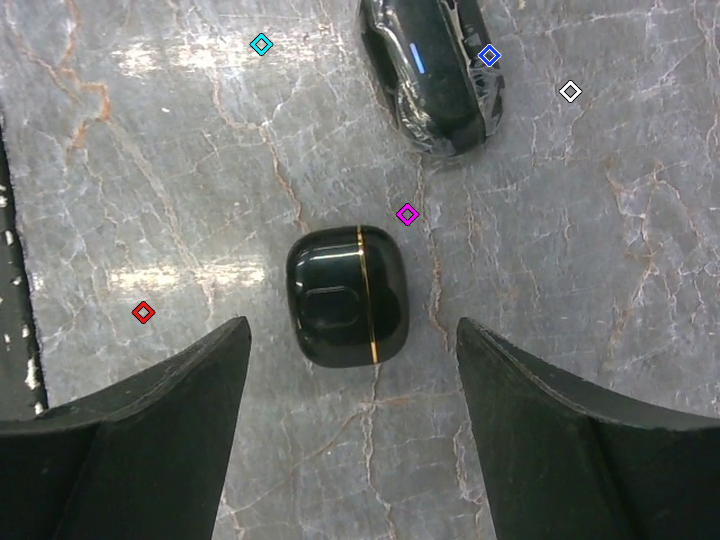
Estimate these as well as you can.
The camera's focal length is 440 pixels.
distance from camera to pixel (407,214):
0.174 m.
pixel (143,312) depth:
0.180 m.
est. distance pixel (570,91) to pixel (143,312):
0.190 m.
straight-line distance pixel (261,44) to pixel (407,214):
0.084 m.
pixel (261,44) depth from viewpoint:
0.162 m.
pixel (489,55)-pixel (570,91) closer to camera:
Pixel (489,55).
